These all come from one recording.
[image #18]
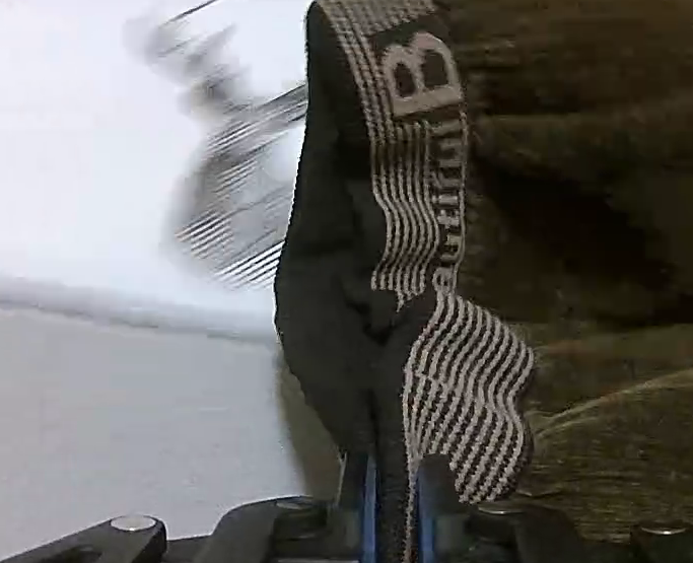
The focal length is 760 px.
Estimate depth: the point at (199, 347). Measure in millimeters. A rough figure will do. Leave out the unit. 273
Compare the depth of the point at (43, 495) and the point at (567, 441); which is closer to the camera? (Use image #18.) point at (567, 441)
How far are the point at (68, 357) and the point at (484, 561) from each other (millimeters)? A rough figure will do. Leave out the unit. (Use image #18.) 214
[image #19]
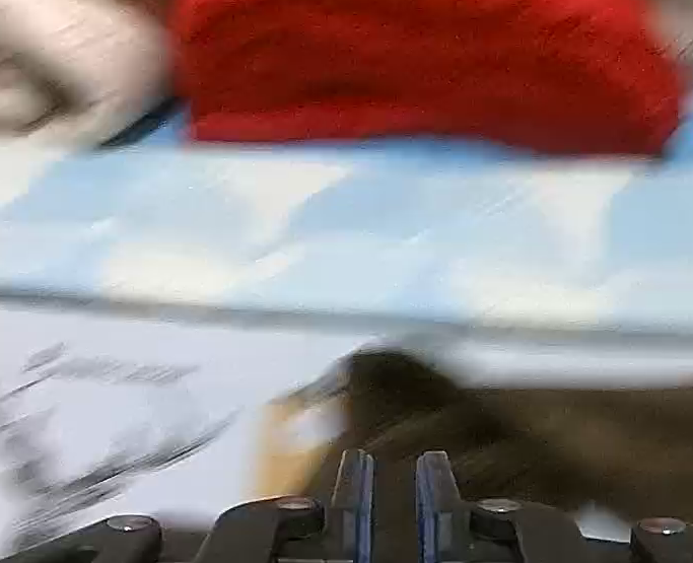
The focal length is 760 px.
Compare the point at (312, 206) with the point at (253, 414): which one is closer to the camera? point at (253, 414)
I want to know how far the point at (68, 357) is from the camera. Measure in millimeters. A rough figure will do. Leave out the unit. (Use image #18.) 270
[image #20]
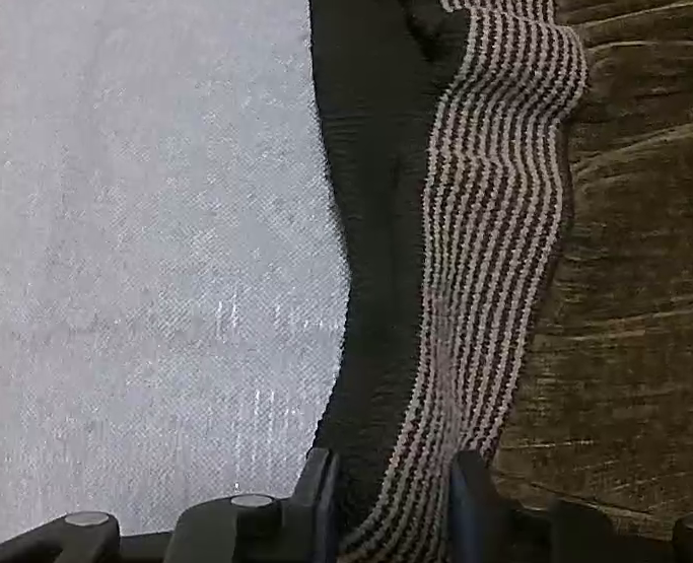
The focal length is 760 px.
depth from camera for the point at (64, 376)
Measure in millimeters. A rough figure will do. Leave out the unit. 222
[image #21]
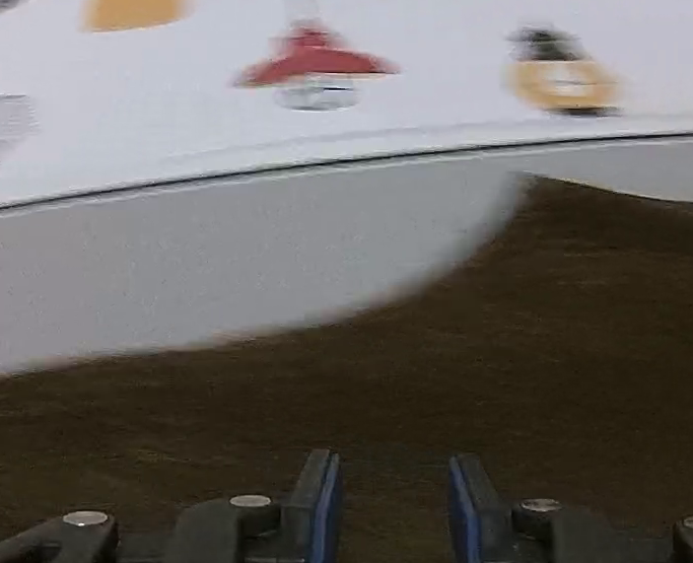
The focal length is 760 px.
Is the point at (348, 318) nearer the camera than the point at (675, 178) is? Yes.
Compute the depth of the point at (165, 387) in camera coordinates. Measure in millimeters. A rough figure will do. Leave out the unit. 255
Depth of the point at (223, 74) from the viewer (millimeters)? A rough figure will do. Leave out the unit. 389
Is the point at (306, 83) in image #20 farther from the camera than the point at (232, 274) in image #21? No.
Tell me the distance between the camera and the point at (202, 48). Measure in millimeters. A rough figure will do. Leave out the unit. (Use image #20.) 250
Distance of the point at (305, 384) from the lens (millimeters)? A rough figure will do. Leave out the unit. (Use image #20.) 218
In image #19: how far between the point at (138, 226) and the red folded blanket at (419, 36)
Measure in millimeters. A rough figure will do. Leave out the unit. 339
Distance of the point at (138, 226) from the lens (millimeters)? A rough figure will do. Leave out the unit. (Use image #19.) 712
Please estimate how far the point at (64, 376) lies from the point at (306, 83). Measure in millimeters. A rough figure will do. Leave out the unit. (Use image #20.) 122
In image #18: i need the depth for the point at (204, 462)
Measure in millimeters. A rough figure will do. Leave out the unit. 247
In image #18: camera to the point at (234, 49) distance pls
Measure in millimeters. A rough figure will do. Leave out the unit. 375
